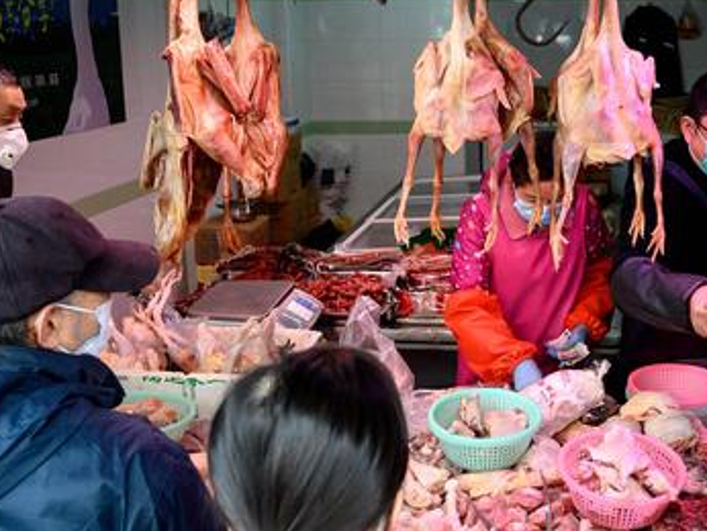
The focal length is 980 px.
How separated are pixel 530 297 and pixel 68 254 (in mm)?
2474

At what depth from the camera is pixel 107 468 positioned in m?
1.79

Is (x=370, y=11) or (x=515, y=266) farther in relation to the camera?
(x=370, y=11)

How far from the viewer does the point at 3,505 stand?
1742 millimetres

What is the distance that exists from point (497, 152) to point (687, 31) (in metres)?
9.48

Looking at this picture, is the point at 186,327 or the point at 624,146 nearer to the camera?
the point at 624,146

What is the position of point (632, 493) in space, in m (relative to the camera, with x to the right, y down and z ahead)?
(0.69, 0.56, 2.41)

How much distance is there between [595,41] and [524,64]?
216 millimetres

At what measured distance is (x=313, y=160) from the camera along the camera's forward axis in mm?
10306

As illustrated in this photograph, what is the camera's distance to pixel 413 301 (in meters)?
5.08

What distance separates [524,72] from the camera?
284 cm

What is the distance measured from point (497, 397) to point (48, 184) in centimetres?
384

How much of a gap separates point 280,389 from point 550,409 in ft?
5.55

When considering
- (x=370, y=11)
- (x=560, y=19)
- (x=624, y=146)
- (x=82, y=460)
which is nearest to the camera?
(x=82, y=460)

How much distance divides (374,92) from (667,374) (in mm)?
7590

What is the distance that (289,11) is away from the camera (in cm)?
1022

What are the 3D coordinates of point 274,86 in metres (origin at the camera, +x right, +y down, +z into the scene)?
(-0.26, -0.59, 3.24)

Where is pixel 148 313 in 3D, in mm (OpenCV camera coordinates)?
(-766, 177, 3725)

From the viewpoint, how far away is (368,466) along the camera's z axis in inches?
53.0

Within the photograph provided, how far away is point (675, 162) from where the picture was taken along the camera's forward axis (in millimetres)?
3528

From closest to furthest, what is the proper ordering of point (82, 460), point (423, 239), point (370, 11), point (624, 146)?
point (82, 460) < point (624, 146) < point (423, 239) < point (370, 11)

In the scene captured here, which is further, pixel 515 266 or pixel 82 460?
pixel 515 266

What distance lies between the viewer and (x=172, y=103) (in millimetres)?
3014
